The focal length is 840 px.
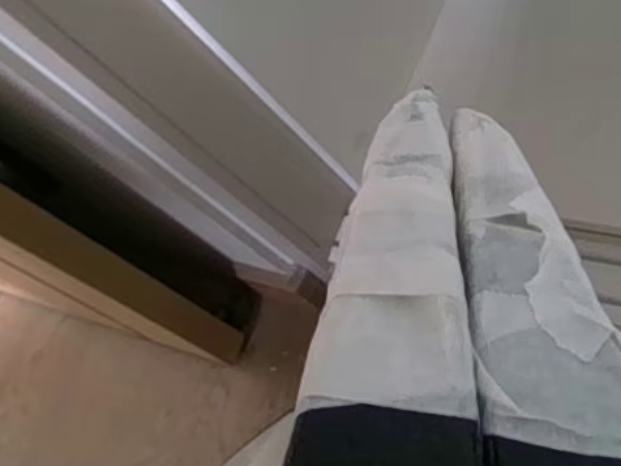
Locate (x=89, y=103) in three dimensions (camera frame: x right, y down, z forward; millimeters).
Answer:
(-203, -121, 793)

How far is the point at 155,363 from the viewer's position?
126.6cm

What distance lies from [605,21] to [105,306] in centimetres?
70.8

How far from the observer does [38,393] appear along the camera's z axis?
55.11 inches

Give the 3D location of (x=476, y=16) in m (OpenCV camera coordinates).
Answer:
(0.223, -0.287, 1.090)

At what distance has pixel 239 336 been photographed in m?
1.163

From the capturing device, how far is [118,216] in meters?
1.053

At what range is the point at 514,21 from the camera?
1.049 m

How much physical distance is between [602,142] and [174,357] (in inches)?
26.77

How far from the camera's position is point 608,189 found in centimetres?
88.5

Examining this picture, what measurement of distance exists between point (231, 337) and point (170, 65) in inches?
17.55

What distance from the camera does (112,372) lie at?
131.6 centimetres

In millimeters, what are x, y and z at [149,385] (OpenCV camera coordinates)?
(-230, 221, 1262)

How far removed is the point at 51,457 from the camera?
1323 mm

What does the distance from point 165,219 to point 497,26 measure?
1.591 feet

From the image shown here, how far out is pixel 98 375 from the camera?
1.329 m
